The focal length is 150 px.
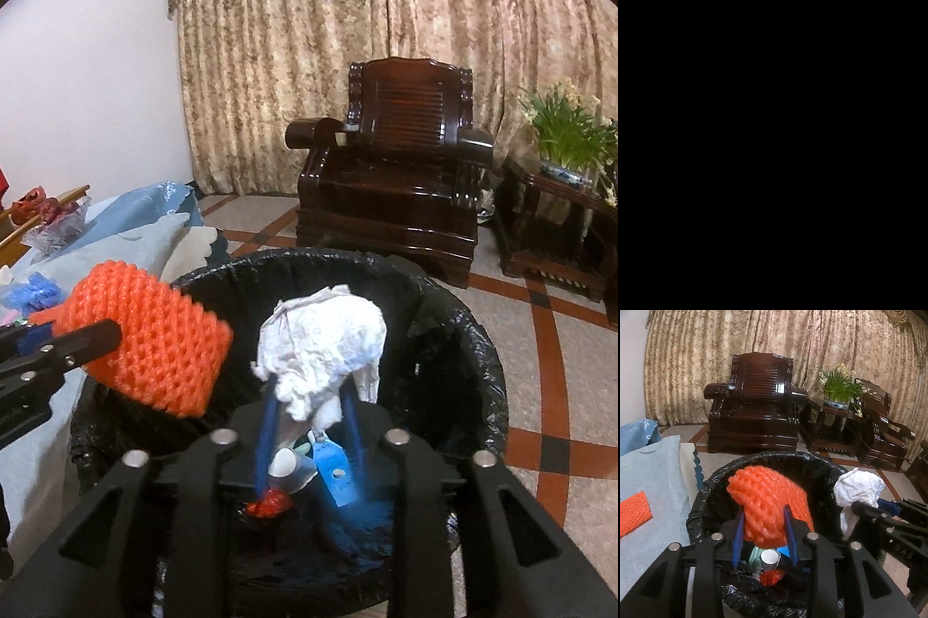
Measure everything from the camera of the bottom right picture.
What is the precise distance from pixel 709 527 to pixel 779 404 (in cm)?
156.2

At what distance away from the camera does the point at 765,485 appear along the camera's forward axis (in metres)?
0.120

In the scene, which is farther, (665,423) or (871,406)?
(665,423)

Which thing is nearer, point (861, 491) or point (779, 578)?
point (861, 491)

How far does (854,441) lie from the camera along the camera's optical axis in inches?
58.92

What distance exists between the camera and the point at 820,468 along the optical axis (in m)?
0.329

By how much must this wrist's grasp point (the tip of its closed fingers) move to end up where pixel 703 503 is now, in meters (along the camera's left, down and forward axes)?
(0.098, 0.018, 0.066)

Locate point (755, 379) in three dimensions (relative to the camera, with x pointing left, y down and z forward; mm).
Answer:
(195, -967, 1436)

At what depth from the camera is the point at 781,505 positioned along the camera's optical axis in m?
0.113

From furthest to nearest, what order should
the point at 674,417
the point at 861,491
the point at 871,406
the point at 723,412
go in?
the point at 674,417 > the point at 871,406 > the point at 723,412 > the point at 861,491

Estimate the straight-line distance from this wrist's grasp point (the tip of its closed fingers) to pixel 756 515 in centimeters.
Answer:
2.6

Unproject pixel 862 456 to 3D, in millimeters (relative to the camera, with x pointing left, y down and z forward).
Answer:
(-1007, -98, 1419)

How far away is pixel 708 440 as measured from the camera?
1186 mm

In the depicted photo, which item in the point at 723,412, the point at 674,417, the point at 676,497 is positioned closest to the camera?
the point at 676,497

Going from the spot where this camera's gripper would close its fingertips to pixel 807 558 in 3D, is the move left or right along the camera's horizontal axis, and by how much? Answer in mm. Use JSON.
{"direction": "right", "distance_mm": 26}

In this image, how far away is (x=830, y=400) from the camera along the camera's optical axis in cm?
129.6

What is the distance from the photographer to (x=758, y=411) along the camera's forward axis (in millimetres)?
1294

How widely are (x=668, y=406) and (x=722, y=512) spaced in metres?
2.227

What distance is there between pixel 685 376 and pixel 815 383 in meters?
1.719

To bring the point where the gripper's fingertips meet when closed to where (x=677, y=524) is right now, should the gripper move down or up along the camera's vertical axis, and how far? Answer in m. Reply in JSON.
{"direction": "down", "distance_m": 0.045}

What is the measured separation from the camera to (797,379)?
5.163ft

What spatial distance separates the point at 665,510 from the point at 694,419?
6.721ft

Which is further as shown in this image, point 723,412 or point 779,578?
point 723,412

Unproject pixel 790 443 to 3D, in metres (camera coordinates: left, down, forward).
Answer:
(-0.138, -0.172, 1.205)

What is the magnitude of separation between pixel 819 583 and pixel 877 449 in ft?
5.587

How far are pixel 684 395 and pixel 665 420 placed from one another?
536mm

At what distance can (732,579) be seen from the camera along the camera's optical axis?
11.8cm
